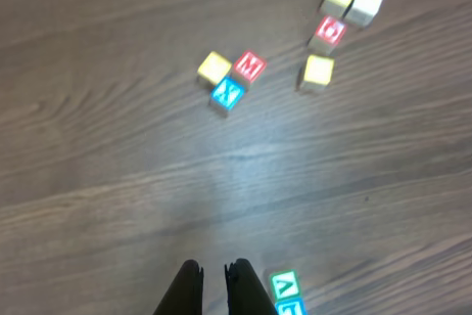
**Question:** Which side of the photo, bottom or top, should a crop start from so that the blue block seen at (228, 92) disappears before the green block seen at (285, 285)?
**Answer:** top

**Question:** A graduated filter darkens the photo progressively toward its bottom edge. Which of the yellow block seen at (215, 68) or the green block seen at (285, 285) gets darkened more?
**Answer:** the green block

